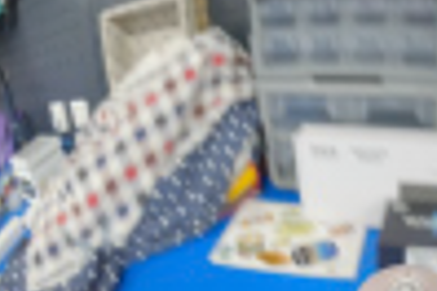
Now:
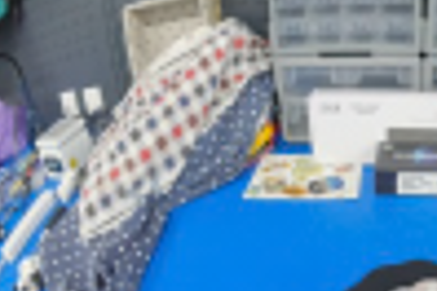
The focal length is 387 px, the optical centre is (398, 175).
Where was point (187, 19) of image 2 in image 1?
[170, 29]
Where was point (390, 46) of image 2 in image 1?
[408, 70]
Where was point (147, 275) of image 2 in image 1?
out of view
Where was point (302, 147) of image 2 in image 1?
[293, 196]
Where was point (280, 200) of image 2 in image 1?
[255, 269]
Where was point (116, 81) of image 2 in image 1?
[102, 96]
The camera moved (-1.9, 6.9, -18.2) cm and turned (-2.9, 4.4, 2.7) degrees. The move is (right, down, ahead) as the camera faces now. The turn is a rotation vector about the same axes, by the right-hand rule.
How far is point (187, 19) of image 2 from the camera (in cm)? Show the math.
Match in image 1: (170, 29)
Lens distortion: too large to triangulate
Depth by eye: about 79.4 cm
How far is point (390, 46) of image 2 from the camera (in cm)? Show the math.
Match in image 1: (408, 70)
Lens distortion: too large to triangulate
Depth by eye: about 69.3 cm
